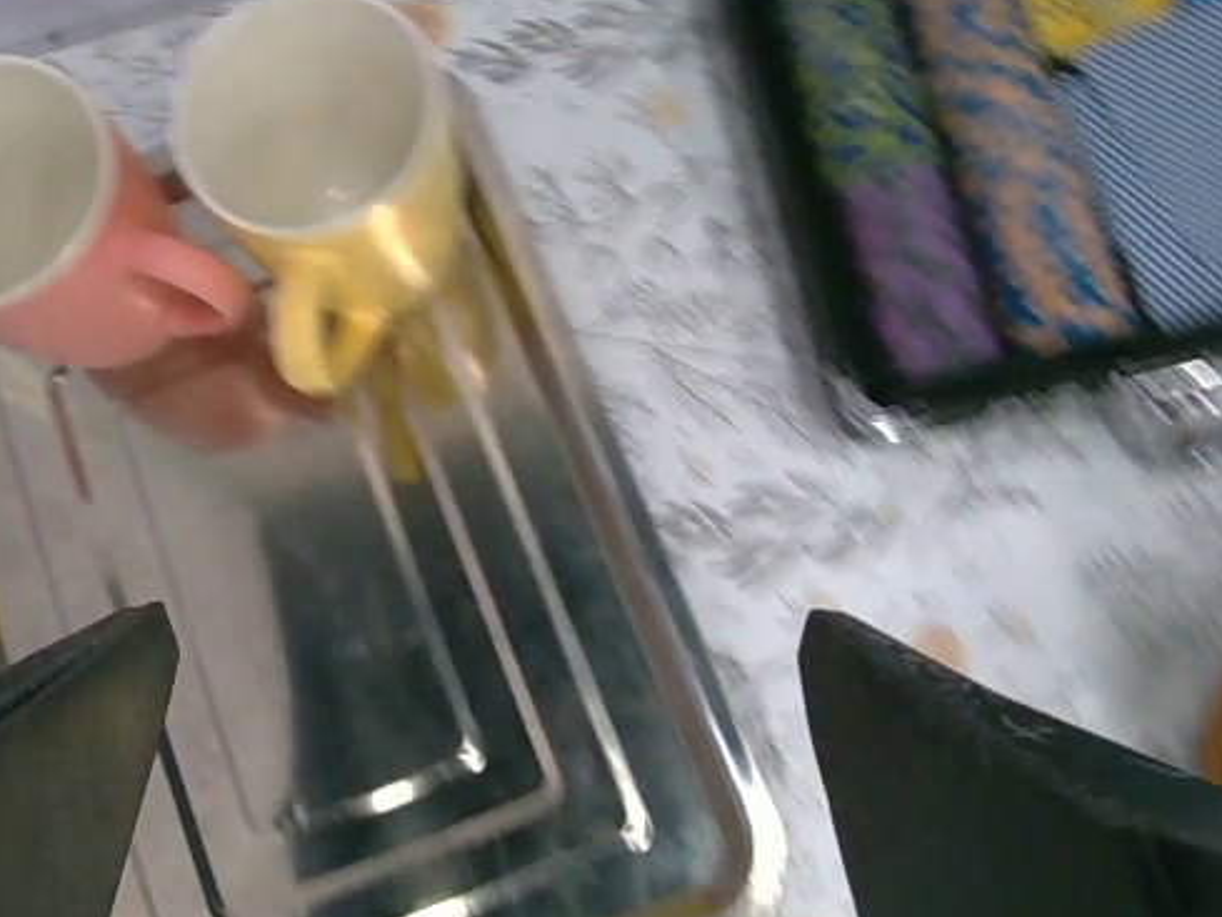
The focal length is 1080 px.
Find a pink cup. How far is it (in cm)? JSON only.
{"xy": [11, 203], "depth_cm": 35.0}
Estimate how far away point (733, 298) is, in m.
0.399
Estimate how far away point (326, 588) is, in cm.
39.3
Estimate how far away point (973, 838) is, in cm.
9.5
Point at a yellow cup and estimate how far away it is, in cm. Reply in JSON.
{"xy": [311, 123], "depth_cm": 34.7}
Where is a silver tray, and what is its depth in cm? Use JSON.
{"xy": [458, 828], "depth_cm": 37.5}
